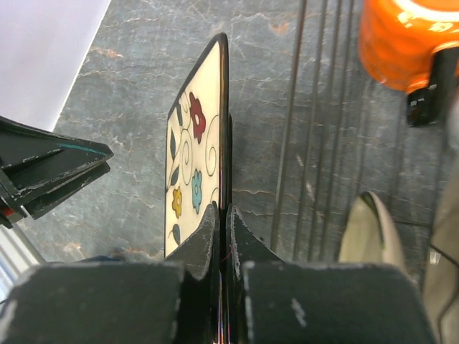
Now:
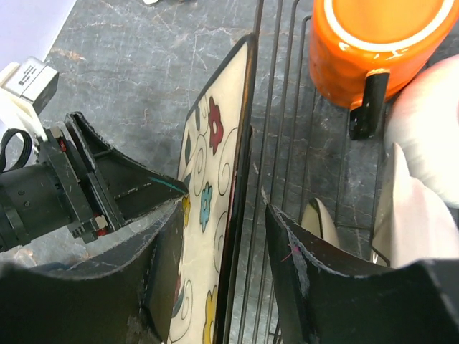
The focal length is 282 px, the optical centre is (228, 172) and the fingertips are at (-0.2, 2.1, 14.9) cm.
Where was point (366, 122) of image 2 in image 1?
[428, 107]
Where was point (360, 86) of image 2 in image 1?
[423, 65]
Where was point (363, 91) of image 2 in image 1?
[427, 70]
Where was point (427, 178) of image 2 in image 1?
out of view
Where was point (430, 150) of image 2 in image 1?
out of view
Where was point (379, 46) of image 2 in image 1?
[452, 15]
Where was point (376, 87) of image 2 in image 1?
[445, 64]
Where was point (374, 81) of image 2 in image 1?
[443, 57]
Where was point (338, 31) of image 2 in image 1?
[399, 2]
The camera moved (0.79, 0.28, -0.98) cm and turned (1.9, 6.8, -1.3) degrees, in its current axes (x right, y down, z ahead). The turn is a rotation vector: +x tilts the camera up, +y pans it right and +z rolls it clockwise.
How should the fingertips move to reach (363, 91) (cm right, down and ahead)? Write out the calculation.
Match in image 1: (427, 70)
Lens distortion: small
With the camera's turn undone = (427, 70) rotated by (-1.9, -6.8, 1.3) degrees = (381, 91)
Disparity in x = 381 - 363 = 18 px
Pixels from centre = 381 - 228 = 153 px
Depth = (focal length · move right - pixels from centre · move ahead) / disparity = (282 · 0.79 - 153 · (-0.98)) / 18 = (222.78 - (-149.94)) / 18 = 372.72 / 18 = 20.7 cm
Right of the camera = (x - centre x) · depth / focal length = (363 - 228) · 20.7 / 282 = 9.9 cm
Down from the camera = (y - centre y) · depth / focal length = (91 - 172) · 20.7 / 282 = -5.9 cm
From the fingertips = (right, down, depth) - fingertips = (9.9, -5.9, 20.7) - (-0.2, 2.1, 14.9) = (10.1, -8.0, 5.8) cm
Would closing now pinch that exact spot? no
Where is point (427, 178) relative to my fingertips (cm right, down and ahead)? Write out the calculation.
Match in image 1: out of view, so can't triangulate
Depth ≈ 19.2 cm
Right of the camera ≈ 13.7 cm
Down from the camera ≈ 0.4 cm
From the fingertips = (right, down, depth) - fingertips = (13.7, 0.4, 19.2) - (-0.2, 2.1, 14.9) = (13.9, -1.7, 4.3) cm
Would closing now pinch that exact spot? no
